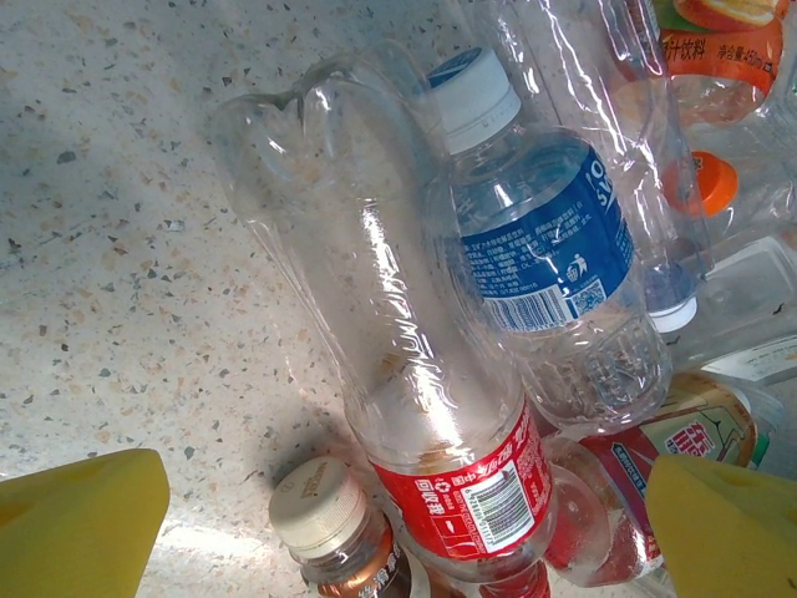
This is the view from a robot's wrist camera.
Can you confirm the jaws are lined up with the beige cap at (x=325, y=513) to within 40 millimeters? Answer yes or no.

no

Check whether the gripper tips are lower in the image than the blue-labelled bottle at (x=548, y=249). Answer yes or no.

yes

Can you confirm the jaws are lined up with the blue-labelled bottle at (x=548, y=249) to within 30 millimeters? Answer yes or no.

no

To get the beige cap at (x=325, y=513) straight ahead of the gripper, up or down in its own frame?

down

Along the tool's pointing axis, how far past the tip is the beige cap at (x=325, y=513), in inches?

1.6 inches

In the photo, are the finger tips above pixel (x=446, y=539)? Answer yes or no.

yes

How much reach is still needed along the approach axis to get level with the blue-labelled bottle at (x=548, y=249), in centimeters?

7.6 centimeters

